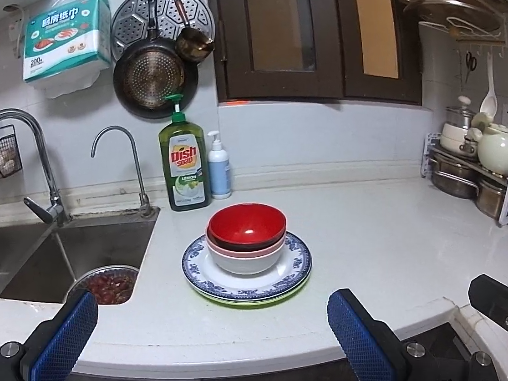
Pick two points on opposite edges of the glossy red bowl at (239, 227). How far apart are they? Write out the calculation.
Real span ≈ 12.2 cm
Edge pixels: (207, 227), (285, 227)
Span in the image = 285 − 207 = 78 px
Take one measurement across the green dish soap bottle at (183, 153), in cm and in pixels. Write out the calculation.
Real span ≈ 29.1 cm
Edge pixels: (175, 94), (192, 209)
Span in the image = √((192 − 175)² + (209 − 94)²) = 116 px
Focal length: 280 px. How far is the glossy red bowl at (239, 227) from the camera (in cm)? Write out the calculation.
Depth = focal length × real span ÷ span in the image = 280 × 12.2 ÷ 78 = 43.8 cm
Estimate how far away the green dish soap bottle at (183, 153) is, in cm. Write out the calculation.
Depth = focal length × real span ÷ span in the image = 280 × 29.1 ÷ 116 = 70.2 cm
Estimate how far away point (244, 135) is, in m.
0.760
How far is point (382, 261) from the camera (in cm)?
44.1
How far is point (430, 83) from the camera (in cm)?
68.5
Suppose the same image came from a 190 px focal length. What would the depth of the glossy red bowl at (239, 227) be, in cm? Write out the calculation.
Depth = focal length × real span ÷ span in the image = 190 × 12.2 ÷ 78 = 29.7 cm
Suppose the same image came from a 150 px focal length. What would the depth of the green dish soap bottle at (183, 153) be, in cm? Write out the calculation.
Depth = focal length × real span ÷ span in the image = 150 × 29.1 ÷ 116 = 37.6 cm
